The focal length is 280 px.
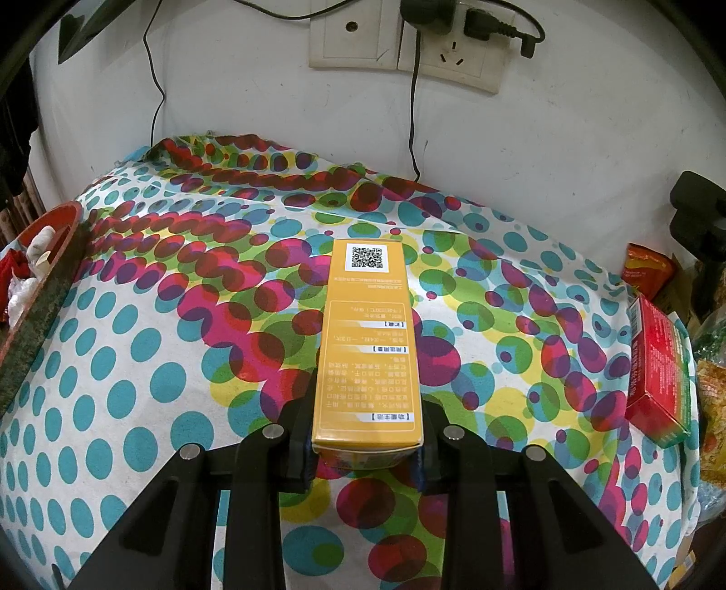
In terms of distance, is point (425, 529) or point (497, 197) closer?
point (425, 529)

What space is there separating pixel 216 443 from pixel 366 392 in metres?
0.083

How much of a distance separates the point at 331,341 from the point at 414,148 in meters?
0.215

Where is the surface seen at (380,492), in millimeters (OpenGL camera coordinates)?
(7, -76, -97)

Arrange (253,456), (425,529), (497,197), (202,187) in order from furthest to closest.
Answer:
(202,187), (497,197), (425,529), (253,456)

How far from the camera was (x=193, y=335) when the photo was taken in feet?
0.452

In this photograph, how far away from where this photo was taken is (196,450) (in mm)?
62

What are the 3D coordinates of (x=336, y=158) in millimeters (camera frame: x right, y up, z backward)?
(-27, 153, -256)

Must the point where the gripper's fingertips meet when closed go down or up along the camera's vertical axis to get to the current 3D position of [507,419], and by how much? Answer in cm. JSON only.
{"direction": "down", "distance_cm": 2.0}

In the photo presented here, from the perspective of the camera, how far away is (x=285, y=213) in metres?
0.216

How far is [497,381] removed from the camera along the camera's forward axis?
0.430ft

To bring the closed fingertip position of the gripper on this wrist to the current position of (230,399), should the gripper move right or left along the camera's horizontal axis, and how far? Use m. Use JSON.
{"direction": "left", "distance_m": 0.065}

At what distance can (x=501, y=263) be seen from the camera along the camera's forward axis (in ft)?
0.594

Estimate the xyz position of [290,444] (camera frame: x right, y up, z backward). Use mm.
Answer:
(-21, -40, -73)

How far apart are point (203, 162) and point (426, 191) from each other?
0.289 m

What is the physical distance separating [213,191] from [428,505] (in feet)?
1.018

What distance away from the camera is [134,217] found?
0.215 meters

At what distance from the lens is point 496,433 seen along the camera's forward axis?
0.114 metres

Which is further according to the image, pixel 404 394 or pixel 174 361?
pixel 174 361

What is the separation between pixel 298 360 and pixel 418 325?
67mm

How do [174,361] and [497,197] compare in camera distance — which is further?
[497,197]

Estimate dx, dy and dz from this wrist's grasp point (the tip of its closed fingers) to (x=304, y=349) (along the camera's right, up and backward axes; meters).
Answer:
(-0.031, 0.015, -0.010)

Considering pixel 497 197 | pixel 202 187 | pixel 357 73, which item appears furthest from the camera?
pixel 202 187

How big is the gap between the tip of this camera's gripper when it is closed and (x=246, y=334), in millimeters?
69

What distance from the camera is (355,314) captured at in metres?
0.092

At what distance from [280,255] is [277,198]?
0.082 metres

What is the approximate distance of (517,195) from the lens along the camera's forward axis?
8.40 inches
